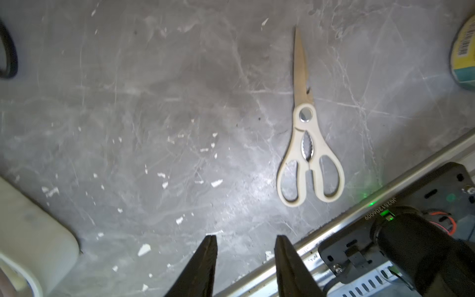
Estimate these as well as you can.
<question>I need to know whether the scissors is less than 0.3 meters from the hand's fingertips. Return a boolean.</question>
<answer>true</answer>
